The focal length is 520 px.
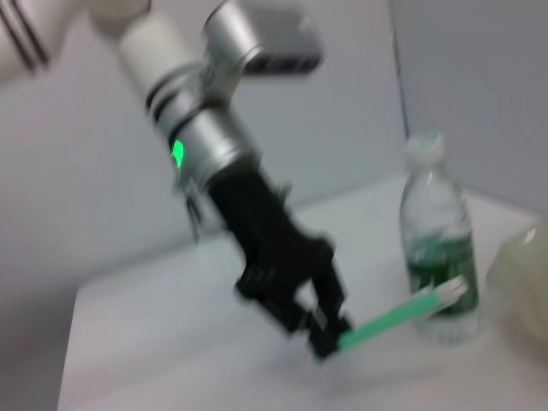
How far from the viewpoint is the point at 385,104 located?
2.934 ft

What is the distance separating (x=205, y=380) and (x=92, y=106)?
463 millimetres

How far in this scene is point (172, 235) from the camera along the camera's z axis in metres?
0.86

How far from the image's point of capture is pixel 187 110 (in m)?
0.39

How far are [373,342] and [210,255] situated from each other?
1.191 feet

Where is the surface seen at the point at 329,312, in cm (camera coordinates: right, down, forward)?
(3.8, 8.2, 40.1)

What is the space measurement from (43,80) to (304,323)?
569 mm

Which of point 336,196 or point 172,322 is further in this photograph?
point 336,196

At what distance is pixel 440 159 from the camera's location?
0.43 meters

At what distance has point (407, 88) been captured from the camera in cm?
87.3

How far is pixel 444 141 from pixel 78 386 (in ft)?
2.01

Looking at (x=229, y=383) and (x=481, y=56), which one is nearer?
(x=229, y=383)

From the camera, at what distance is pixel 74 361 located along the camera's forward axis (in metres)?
0.60

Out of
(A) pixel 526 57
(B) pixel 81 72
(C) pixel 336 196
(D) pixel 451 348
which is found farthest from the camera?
(C) pixel 336 196

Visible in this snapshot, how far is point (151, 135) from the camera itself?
81.0cm

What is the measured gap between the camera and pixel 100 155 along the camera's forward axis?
31.37 inches

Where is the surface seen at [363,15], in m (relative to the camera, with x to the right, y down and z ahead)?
(0.135, -0.307, 0.840)

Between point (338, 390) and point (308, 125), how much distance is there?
1.688 ft

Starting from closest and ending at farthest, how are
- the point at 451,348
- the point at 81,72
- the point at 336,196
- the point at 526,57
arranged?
the point at 451,348 < the point at 526,57 < the point at 81,72 < the point at 336,196

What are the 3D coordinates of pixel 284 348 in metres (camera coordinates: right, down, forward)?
(0.005, 0.143, 0.527)

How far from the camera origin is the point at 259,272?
14.74 inches

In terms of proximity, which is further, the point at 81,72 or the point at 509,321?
the point at 81,72

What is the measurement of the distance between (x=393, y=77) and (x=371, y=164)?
0.15 meters
